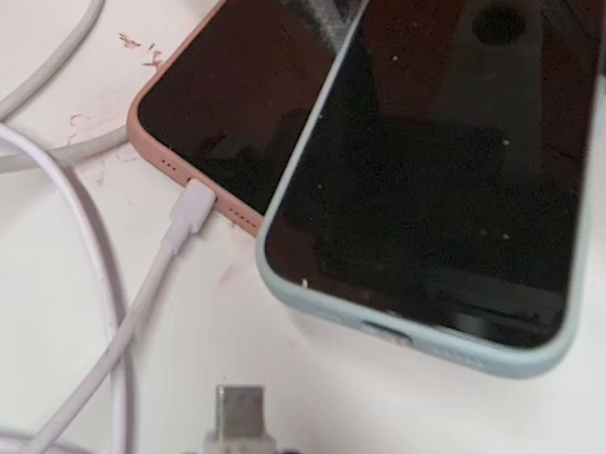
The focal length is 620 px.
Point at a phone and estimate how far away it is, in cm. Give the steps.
Location: (422, 237)
Edges: (304, 126), (587, 158)
Apparent size = √((587 - 304)² + (158 - 126)²) = 285 px
Real size ≈ 6.9 cm
Depth = focal length · real size / apparent size = 620 · 6.9 / 285 = 15.0 cm
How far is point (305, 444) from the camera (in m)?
0.173
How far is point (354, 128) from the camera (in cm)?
16.6
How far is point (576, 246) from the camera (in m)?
0.133
